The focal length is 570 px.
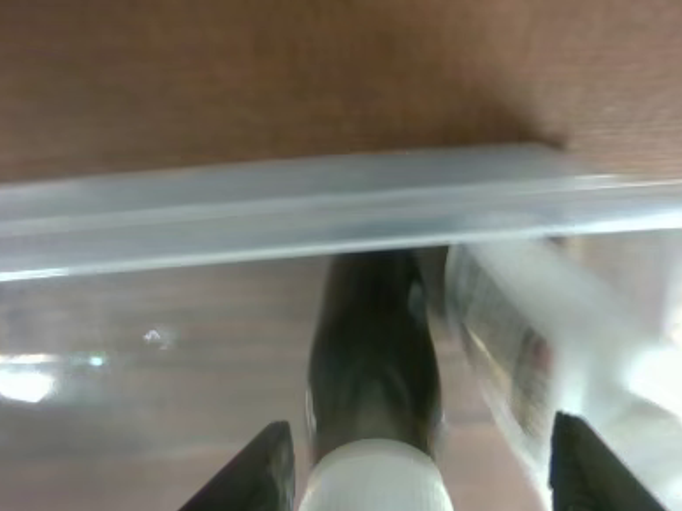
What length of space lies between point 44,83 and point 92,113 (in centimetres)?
1.6

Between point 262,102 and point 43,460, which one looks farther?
point 43,460

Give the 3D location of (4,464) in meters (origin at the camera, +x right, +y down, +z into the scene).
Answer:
(-0.134, 0.084, 0.245)

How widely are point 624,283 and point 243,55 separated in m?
0.15

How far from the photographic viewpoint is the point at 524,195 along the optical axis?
0.19 m

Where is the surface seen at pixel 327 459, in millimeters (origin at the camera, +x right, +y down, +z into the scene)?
(-2, 40, 112)

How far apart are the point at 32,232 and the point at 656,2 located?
0.22 metres

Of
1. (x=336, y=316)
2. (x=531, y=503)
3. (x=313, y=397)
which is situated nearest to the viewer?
(x=313, y=397)

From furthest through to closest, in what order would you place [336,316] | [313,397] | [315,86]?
[315,86] → [336,316] → [313,397]

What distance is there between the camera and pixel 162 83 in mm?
185

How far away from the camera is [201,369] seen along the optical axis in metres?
0.22

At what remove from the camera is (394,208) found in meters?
0.19

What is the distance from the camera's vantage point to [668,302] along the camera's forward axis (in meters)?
0.20

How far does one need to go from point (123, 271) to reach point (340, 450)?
0.13 m

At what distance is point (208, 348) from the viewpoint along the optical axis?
0.22 metres

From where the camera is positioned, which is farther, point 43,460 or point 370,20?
point 43,460

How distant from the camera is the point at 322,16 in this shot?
17.4 centimetres

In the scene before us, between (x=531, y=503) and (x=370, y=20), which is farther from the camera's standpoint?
(x=531, y=503)

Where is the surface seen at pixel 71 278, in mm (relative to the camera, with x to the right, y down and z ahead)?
(-95, 8, 212)

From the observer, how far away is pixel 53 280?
0.21 meters

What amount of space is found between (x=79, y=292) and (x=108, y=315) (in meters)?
0.01

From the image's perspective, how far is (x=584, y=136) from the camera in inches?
7.15

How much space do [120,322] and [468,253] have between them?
0.13 m
